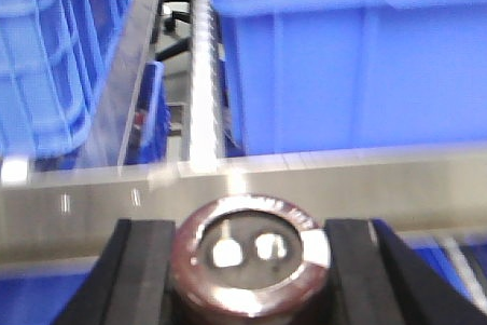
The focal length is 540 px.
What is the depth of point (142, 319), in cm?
8.4
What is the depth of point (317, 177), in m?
0.449
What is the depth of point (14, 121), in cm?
47.1
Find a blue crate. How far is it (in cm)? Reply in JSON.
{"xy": [407, 7], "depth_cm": 37.8}
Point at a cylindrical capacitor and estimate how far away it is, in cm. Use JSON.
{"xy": [250, 255], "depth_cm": 9.9}
